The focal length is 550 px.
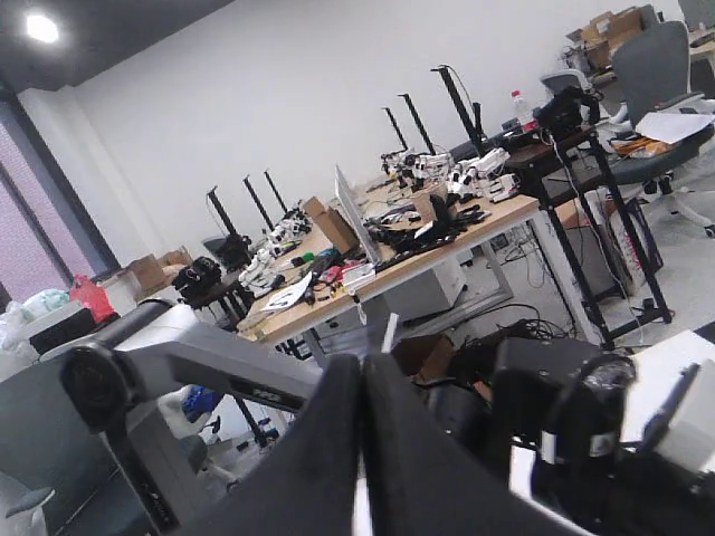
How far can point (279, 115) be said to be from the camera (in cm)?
506.1

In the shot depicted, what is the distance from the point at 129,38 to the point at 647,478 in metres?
5.581

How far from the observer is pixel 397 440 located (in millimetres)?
82

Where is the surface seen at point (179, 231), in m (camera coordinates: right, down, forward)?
(-1.752, -0.111, 5.337)

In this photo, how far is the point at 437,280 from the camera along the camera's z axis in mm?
3328

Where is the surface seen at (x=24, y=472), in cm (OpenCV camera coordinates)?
(-124.5, 85.3, 204.4)

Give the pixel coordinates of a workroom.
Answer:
[447,212]

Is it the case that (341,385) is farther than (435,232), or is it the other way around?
(435,232)

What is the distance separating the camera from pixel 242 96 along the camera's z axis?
5.065 m

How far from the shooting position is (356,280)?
6.403 ft

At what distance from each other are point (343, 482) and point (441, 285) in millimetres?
3311

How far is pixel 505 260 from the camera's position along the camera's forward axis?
3.636 m

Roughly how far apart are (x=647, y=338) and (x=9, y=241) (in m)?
3.943

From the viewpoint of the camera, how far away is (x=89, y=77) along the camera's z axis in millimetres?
5207

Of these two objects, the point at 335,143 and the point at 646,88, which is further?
the point at 335,143

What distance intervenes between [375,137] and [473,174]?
2.996m

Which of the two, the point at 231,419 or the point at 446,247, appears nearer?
the point at 446,247

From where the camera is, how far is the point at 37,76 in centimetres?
492.9
